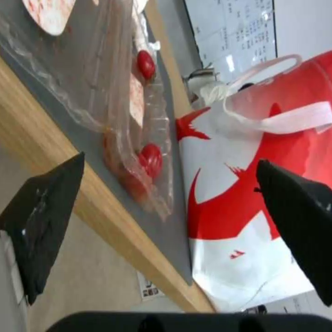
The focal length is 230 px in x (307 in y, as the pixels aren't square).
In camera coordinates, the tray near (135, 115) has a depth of 23.9 centimetres.
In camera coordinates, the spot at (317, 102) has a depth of 31.0 centimetres.
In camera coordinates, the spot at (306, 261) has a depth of 9.4 centimetres.
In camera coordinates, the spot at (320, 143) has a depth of 31.5 centimetres.
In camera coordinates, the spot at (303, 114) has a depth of 31.1 centimetres.
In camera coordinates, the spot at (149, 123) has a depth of 26.9 centimetres.
